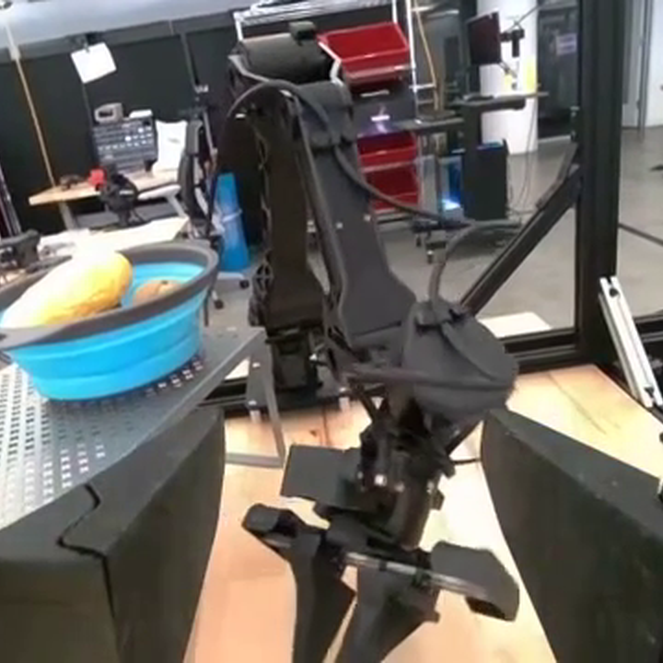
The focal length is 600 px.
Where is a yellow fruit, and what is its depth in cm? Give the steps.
Pixel: (80, 291)
Opposite edges: (7, 310), (131, 268)
Size in pixels = sqrt((131 - 7)^2 + (310 - 268)^2) = 131 px
True size: about 10.0 cm
Distance = focal length * true size / size in pixels = 600 * 10.0 / 131 = 45.8 cm
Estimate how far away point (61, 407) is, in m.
0.466
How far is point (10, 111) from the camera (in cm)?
386.7
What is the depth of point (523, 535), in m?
0.091
